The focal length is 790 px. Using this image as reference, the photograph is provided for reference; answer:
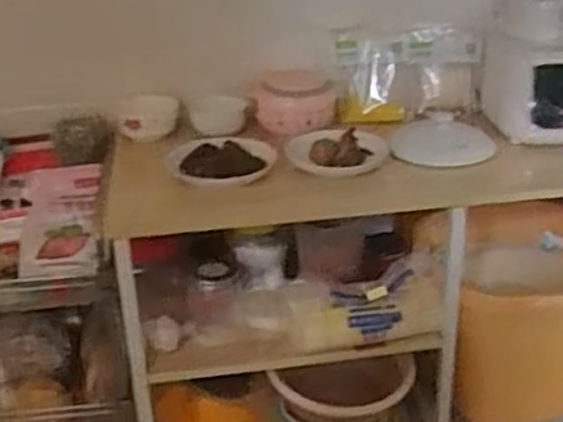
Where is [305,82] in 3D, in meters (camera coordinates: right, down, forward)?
(0.042, -0.222, 1.365)

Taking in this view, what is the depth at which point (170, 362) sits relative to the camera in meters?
1.27

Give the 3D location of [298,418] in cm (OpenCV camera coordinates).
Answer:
(2.8, 34.4, 130.2)

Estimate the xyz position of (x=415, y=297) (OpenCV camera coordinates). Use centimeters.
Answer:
(22.0, 14.3, 128.8)

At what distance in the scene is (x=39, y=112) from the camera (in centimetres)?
144.4

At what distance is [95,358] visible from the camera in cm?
138.6

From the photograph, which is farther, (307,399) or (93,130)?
(93,130)

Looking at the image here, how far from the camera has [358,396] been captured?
1.26 metres

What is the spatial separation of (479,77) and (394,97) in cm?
16.2

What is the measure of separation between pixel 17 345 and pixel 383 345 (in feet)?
2.17

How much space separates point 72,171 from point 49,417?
41.4cm

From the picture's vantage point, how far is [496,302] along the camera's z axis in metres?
1.28

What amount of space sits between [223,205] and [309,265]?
0.817 feet

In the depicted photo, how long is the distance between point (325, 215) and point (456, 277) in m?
0.27

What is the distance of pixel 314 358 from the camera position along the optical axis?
1266mm

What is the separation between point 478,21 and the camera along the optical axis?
1414 millimetres

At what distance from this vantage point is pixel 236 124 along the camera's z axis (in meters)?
1.39

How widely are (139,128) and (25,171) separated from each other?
0.730 ft

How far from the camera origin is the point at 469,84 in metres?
1.45

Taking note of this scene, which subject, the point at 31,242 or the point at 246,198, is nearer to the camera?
the point at 246,198
